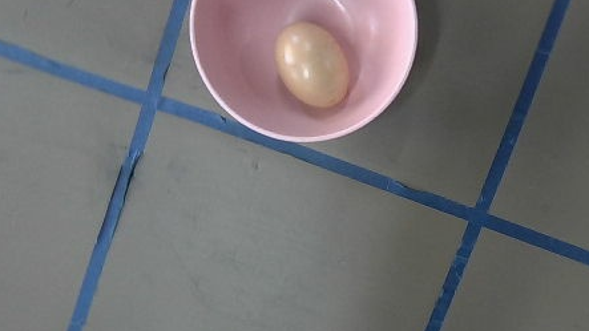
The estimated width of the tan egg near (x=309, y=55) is 4.4 cm.
